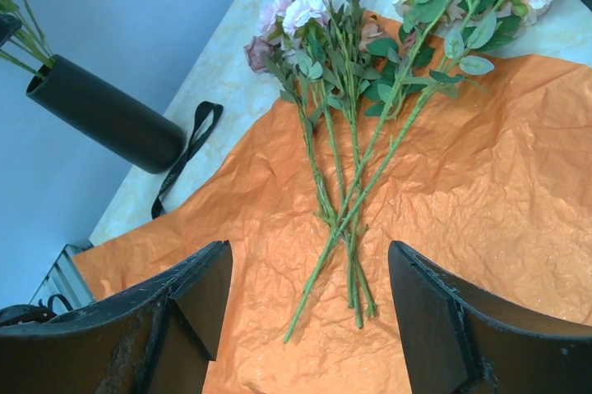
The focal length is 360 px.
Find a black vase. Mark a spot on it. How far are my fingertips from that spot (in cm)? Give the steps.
Where the fingertips would meet: pixel (307, 248), depth ≈ 14.9 cm
Black vase: pixel (143, 137), depth ≈ 57.3 cm
Ahead = object depth − fingertip depth = 57.3 − 14.9 = 42.4 cm
Right of the fingertips ≈ -27.7 cm
Down from the fingertips ≈ -12.1 cm
Straight-line distance = √(ahead² + right² + down²) = √(42.4² + (-27.7)² + (-12.1)²) = 52.1 cm
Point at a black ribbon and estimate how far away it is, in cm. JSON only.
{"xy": [206, 108], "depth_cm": 60.3}
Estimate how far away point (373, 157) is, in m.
0.394
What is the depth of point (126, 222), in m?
0.634
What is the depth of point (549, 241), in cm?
26.9
